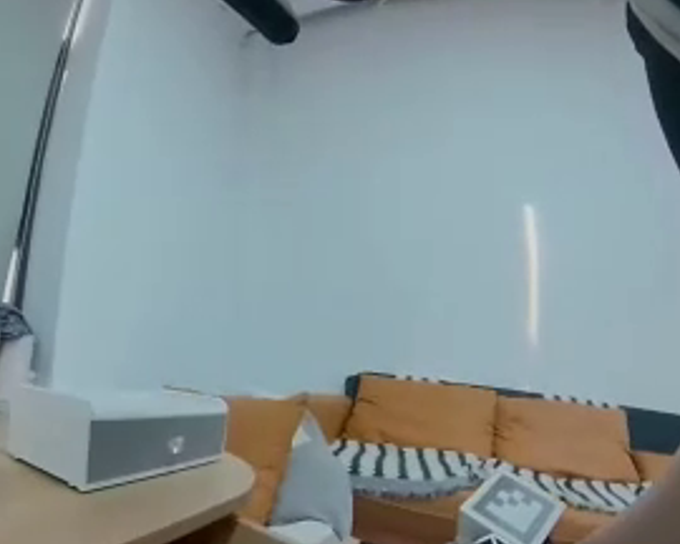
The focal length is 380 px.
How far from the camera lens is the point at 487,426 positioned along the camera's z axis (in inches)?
51.91

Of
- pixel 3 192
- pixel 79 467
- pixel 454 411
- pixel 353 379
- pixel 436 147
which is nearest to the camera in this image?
pixel 79 467

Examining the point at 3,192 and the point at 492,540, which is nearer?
the point at 492,540

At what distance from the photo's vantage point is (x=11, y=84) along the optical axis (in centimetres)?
102.6

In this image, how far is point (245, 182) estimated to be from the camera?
2.181 meters

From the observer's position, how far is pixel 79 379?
0.999 m

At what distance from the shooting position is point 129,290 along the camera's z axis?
4.188 feet

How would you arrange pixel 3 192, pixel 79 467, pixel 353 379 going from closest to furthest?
pixel 79 467, pixel 3 192, pixel 353 379

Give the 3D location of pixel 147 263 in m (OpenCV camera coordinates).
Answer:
(-0.726, -0.067, 1.382)

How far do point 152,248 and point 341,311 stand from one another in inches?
35.32

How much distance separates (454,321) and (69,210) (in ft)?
5.098

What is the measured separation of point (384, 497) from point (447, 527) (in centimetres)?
17.5

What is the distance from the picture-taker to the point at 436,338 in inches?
67.75

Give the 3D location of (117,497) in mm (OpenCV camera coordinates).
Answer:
(-166, 175, 225)

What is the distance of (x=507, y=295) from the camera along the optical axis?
171.9 centimetres

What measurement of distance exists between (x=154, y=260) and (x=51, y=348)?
1.931 ft

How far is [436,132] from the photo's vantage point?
201.0 cm

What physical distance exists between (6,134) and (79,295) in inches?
25.59

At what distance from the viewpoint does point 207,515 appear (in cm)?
25.0

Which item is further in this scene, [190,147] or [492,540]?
[190,147]

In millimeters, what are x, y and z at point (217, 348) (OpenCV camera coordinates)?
(-603, 376, 1856)

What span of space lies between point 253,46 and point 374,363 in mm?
2101
